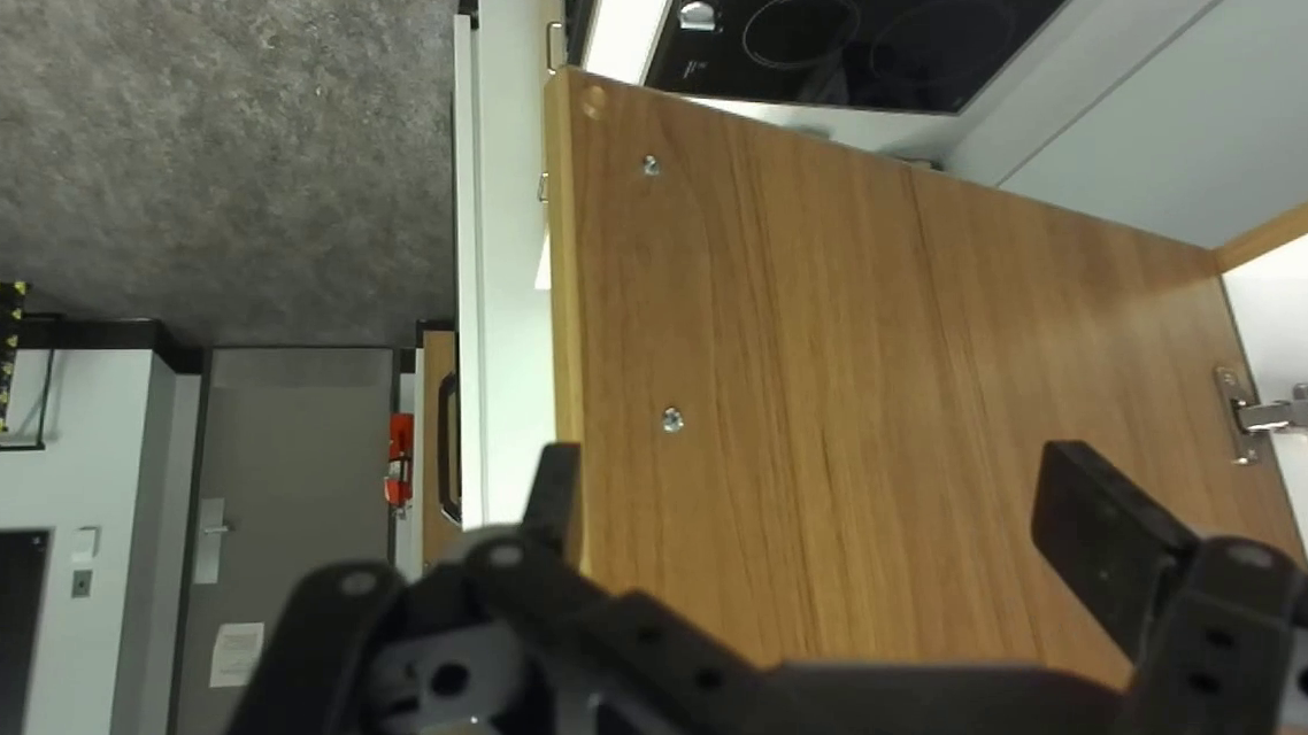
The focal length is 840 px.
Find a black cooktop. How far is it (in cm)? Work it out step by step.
Pixel: (878, 30)
Edge pixels: (662, 32), (1035, 32)
Size in pixels = 1035 − 662 = 373 px
Physical size ≈ 49.6 cm
Distance from the camera = focal length × physical size ÷ size in pixels = 840 × 49.6 ÷ 373 = 111.7 cm
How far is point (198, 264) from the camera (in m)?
3.684
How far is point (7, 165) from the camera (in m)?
2.808
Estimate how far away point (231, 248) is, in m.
3.566
